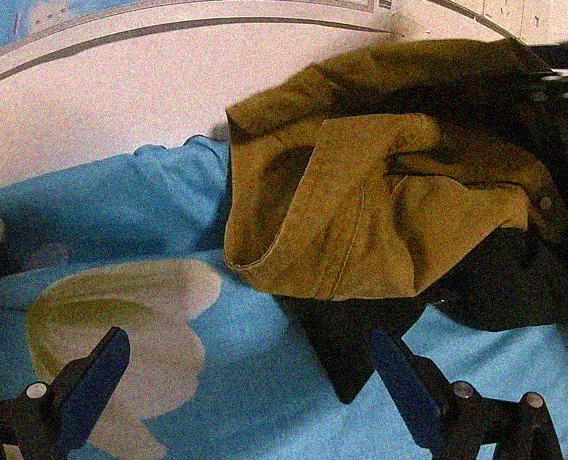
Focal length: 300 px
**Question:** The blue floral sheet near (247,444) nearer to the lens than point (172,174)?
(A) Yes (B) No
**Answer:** (A)

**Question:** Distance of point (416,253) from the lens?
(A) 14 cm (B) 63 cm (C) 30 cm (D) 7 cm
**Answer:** (A)

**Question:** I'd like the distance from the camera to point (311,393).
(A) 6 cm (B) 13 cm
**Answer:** (B)

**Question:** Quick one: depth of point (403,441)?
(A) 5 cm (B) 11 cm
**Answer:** (B)

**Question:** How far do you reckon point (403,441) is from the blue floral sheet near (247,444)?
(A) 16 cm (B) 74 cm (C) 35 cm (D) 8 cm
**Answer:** (D)

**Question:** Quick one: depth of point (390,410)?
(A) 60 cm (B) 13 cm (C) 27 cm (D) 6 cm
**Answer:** (B)

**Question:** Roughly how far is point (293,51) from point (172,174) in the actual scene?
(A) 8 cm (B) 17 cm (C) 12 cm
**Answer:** (C)

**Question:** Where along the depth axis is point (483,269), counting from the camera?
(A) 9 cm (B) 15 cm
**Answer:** (B)

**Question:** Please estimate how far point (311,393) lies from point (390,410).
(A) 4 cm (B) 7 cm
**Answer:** (A)

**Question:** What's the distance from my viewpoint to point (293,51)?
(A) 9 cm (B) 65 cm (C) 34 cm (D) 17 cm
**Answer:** (D)

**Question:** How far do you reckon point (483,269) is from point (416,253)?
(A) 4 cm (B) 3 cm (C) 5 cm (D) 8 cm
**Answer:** (C)

